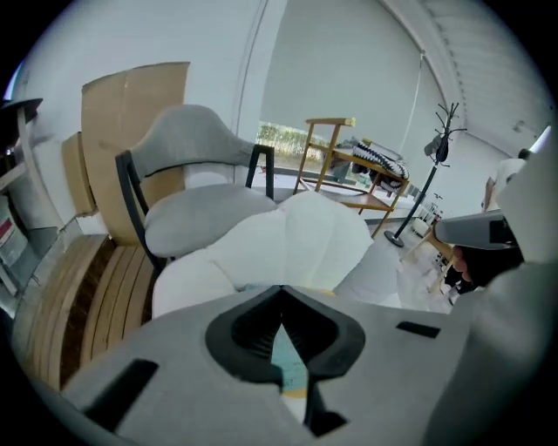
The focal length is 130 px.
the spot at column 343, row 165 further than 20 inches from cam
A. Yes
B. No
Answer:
A
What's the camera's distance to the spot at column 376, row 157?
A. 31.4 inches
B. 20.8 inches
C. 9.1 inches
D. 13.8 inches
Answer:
B
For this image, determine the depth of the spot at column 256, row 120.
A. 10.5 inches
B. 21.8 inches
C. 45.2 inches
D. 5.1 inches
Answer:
B
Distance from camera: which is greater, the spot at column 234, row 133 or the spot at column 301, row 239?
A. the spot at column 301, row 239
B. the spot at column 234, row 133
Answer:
B
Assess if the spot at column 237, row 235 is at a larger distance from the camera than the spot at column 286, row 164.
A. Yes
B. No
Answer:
B
